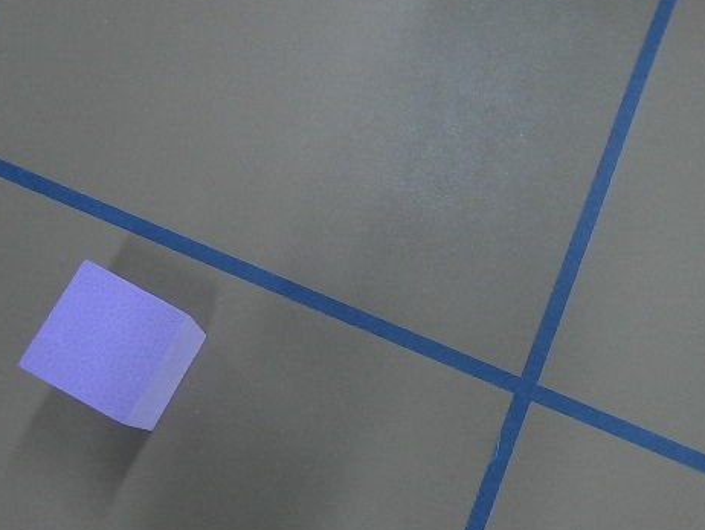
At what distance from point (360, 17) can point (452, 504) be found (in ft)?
0.998

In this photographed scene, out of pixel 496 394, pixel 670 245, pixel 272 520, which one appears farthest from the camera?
pixel 670 245

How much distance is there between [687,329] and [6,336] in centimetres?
39.6

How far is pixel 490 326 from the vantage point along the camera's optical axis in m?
0.414

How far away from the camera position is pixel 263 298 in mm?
410

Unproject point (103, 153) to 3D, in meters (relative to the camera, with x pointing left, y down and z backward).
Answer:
(0.152, -0.068, -0.427)

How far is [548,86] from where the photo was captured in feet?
1.490

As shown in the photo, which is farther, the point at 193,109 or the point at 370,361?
the point at 193,109

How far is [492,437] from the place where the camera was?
39.8 centimetres

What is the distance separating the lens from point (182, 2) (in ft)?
1.491

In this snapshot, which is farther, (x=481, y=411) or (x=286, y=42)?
(x=286, y=42)

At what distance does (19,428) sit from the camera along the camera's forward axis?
0.384 metres

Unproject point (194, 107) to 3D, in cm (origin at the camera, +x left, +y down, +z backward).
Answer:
(9.8, -9.7, -43.7)

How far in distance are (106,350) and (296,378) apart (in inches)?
4.34

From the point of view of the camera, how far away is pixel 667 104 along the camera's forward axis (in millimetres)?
455

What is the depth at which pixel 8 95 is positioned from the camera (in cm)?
43.2

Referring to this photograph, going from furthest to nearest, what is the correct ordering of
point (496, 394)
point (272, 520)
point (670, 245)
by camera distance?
point (670, 245) > point (496, 394) > point (272, 520)

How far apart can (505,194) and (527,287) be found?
59 mm

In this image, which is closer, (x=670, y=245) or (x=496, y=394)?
(x=496, y=394)

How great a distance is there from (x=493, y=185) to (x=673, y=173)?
0.112m

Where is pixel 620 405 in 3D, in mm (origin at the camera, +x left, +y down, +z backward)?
(-153, 81, -407)

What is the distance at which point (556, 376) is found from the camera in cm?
40.9

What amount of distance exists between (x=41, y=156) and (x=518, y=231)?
0.292 m
